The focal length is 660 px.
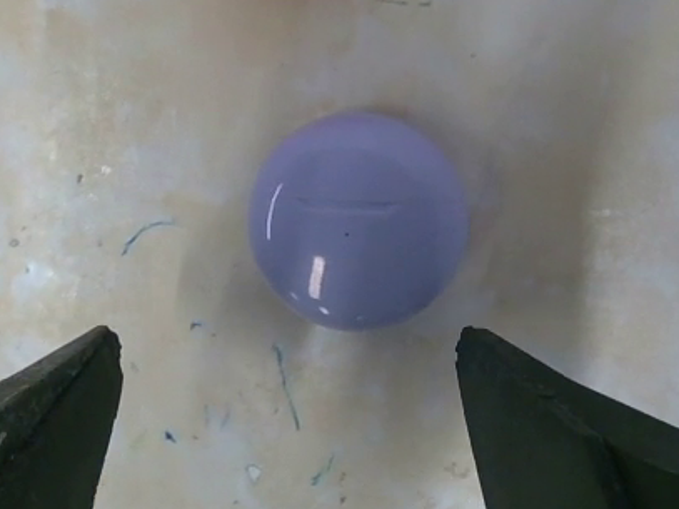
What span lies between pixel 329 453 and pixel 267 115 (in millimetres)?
90

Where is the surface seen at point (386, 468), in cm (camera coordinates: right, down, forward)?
(1.2, 5.7, 17.4)

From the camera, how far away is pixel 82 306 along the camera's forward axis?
0.178 metres

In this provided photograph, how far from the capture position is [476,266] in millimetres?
158

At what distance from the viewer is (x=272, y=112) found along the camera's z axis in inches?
6.17

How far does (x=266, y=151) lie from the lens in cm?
15.9

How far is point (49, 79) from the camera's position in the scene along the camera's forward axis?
0.164 m

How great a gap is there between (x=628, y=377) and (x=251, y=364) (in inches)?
3.68

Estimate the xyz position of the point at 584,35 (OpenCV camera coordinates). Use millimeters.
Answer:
(53, -47, 142)

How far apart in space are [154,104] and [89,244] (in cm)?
4.2

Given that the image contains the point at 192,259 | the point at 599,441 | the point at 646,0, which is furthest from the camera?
the point at 192,259

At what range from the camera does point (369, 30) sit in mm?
149

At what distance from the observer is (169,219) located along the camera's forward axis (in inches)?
6.60

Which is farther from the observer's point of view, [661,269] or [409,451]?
[409,451]

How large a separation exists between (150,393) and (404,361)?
0.235 ft

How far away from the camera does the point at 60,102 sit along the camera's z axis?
165 millimetres

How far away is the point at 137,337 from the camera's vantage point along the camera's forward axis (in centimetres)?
17.7

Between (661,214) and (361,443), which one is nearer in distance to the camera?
(661,214)

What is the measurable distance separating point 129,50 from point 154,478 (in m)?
0.119

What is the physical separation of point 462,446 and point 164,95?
0.382 ft

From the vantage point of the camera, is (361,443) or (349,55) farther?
(361,443)

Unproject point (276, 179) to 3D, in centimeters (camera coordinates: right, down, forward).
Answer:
(-1.4, -1.7, 14.4)

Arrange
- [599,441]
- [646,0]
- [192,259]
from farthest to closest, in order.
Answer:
1. [192,259]
2. [646,0]
3. [599,441]
